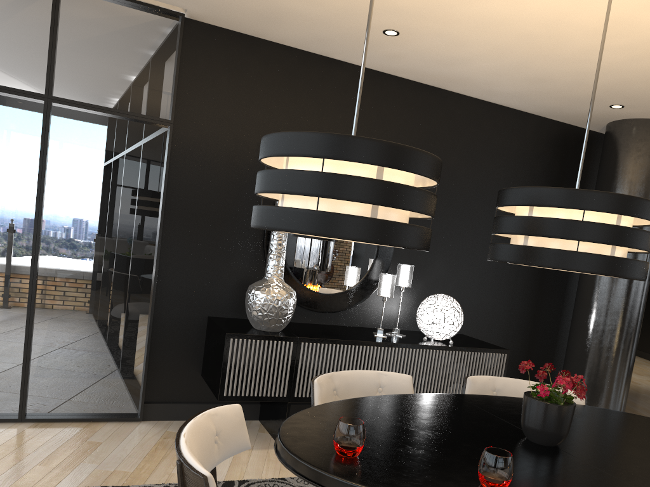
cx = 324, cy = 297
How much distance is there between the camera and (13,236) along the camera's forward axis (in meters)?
3.46

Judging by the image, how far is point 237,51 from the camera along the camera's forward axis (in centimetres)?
382

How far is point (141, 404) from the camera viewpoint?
3.86m

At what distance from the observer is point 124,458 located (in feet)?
10.7

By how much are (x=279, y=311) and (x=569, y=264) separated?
2.15 m

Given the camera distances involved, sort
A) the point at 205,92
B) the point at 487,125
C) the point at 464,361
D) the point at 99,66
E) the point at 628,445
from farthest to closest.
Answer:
the point at 487,125 > the point at 464,361 > the point at 205,92 > the point at 99,66 > the point at 628,445

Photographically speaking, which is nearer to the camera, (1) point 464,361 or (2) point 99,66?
(2) point 99,66

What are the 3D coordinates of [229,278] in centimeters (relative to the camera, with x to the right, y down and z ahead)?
(-69, -13, 403)

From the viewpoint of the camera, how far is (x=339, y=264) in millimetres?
4323

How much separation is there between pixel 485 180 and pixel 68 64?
3.24 m

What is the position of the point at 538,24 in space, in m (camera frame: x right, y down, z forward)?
(1.17, -1.50, 3.07)

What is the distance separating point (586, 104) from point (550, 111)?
1.14ft

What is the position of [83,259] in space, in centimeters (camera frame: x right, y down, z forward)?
(-156, -25, 363)

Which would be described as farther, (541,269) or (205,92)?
(541,269)

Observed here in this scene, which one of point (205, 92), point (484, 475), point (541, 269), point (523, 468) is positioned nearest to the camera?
point (484, 475)

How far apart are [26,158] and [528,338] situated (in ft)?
14.0

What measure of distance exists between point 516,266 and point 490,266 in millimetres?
286

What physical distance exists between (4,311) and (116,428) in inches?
40.0

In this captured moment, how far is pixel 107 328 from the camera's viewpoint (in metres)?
3.75

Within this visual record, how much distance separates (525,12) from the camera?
2.95m

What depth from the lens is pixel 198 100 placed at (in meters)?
3.77

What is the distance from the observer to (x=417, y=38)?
3.50 m

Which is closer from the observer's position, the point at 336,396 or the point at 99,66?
the point at 336,396
